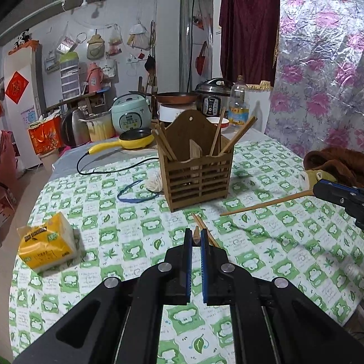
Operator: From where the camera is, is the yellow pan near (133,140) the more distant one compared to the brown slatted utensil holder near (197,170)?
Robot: Yes.
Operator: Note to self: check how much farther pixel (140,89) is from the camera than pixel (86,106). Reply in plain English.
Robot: 502 millimetres behind.
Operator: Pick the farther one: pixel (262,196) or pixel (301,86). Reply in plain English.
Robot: Pixel (301,86) is further away.
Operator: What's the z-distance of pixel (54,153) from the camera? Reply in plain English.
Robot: Pixel (54,153) sits about 1466 millimetres away.
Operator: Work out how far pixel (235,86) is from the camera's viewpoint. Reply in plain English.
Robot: About 759 millimetres.
